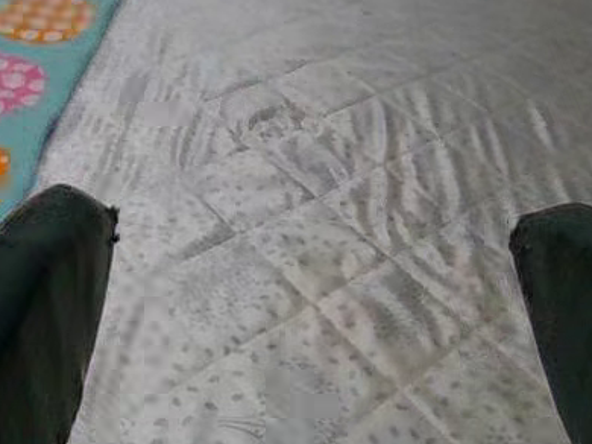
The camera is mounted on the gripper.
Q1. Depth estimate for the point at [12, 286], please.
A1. The depth is 0.067 m.

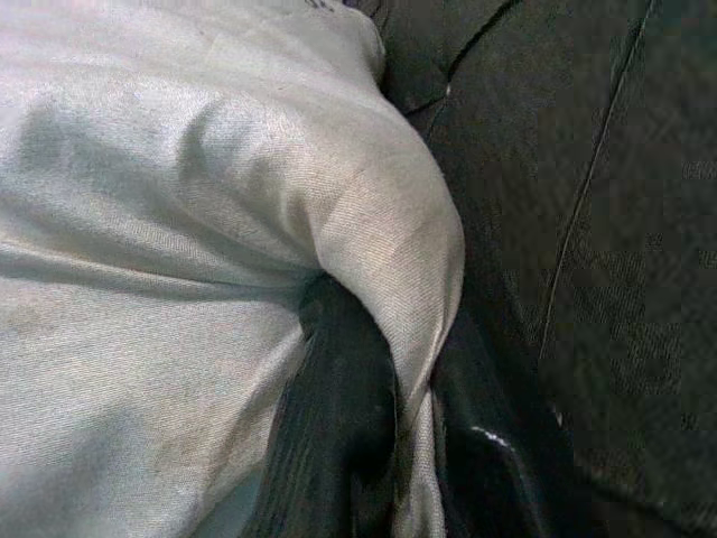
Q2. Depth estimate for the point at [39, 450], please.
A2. The depth is 0.076 m.

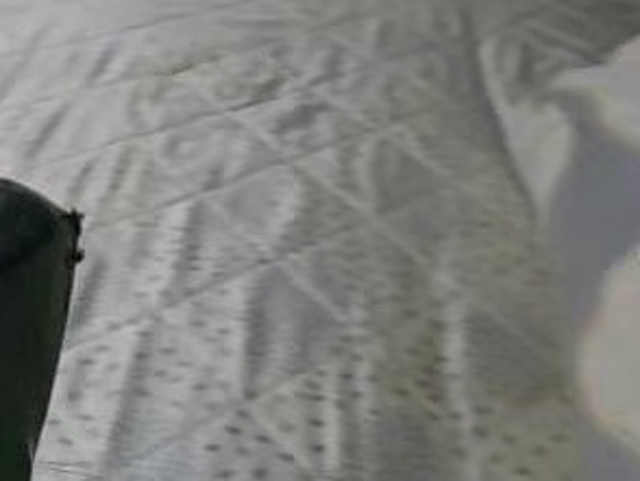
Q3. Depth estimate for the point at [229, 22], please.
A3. The depth is 0.939 m.

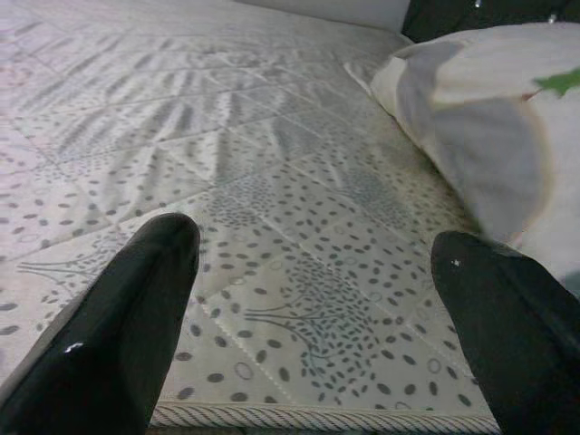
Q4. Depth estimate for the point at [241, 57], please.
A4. The depth is 0.713 m.

